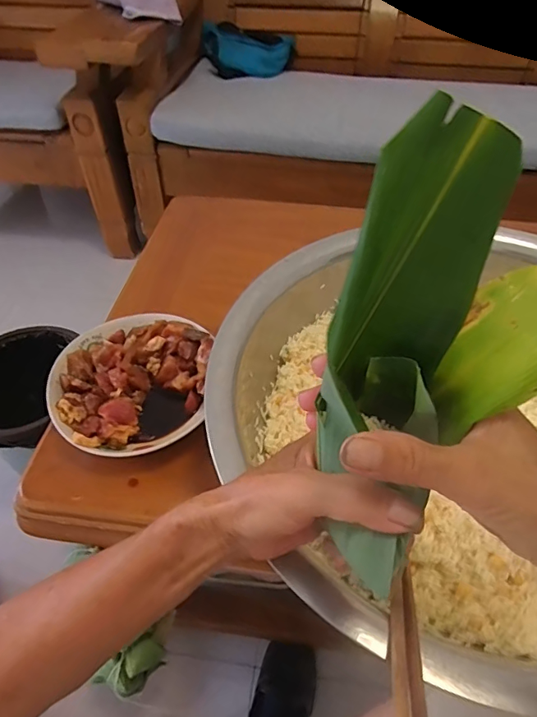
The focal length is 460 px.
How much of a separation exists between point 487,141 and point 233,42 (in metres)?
1.440

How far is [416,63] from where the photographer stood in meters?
1.298

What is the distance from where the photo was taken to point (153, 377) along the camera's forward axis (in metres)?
0.490

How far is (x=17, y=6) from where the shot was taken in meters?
1.401

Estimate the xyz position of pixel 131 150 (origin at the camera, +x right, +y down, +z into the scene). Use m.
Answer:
(-0.326, -0.497, 1.096)

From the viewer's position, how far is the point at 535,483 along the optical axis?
0.177 metres

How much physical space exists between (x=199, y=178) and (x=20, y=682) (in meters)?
1.140

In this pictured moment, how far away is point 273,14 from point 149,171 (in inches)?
24.77

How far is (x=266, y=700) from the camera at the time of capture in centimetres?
62.6

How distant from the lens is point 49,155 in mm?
1182

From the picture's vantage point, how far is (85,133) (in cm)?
109.6

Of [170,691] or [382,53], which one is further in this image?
[382,53]

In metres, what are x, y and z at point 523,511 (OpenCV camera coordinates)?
(0.099, 0.059, 0.179)

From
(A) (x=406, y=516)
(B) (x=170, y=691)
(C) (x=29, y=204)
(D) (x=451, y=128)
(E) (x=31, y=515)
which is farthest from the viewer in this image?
(C) (x=29, y=204)

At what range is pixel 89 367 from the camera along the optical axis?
0.489 metres

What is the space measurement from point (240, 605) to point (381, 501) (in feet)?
1.960

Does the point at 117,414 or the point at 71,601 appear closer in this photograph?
the point at 71,601

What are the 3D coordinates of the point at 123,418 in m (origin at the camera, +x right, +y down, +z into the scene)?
(-0.141, 0.058, 0.447)

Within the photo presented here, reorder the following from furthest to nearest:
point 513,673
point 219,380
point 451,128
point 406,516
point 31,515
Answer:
point 31,515
point 219,380
point 513,673
point 406,516
point 451,128

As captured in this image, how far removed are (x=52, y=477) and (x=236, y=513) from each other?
28.4cm

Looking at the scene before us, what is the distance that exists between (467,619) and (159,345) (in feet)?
1.193

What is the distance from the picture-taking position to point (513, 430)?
192 millimetres

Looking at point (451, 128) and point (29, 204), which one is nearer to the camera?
point (451, 128)
